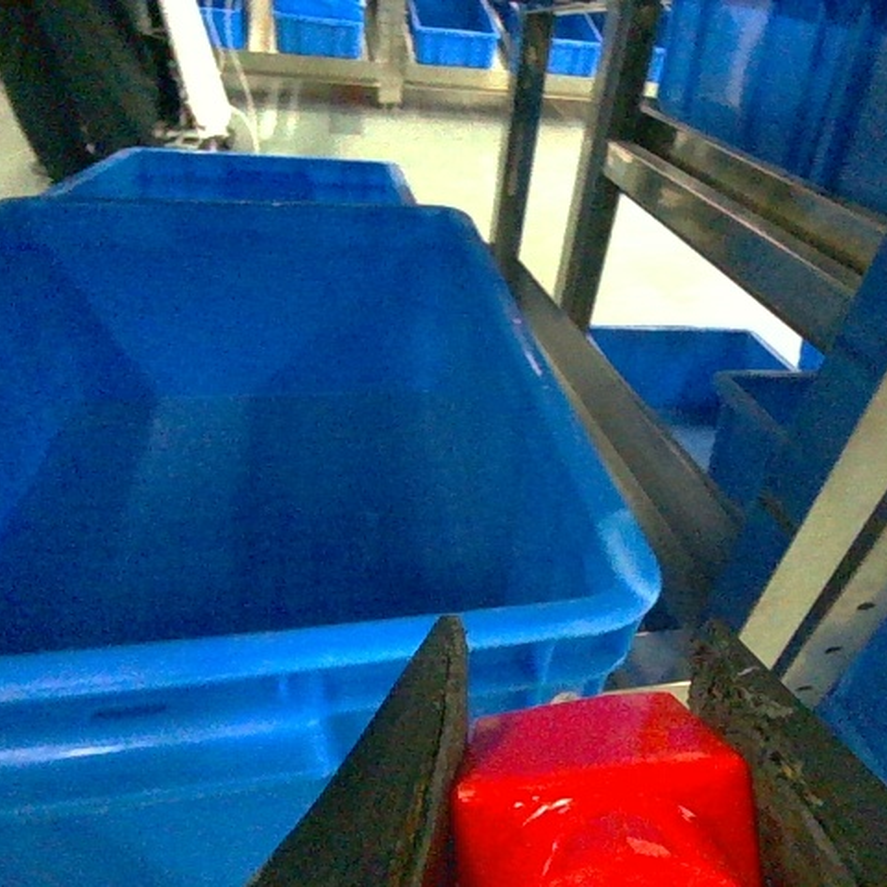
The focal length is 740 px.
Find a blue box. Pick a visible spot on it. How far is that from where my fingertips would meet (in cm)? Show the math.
Where the fingertips would meet: at (570, 627), depth ≈ 10.1 cm
Blue box: at (137, 174), depth ≈ 90.5 cm
Forward = object depth - fingertip depth = 90.5 - 10.1 = 80.4 cm
Right of the fingertips ≈ -45.7 cm
Down from the fingertips ≈ -37.3 cm
Straight-line distance = √(forward² + right² + down²) = √(80.4² + (-45.7)² + (-37.3)²) = 99.7 cm
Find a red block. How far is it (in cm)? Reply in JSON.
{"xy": [607, 789], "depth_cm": 7.5}
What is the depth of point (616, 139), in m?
0.93
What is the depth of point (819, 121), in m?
0.62
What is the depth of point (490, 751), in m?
0.08
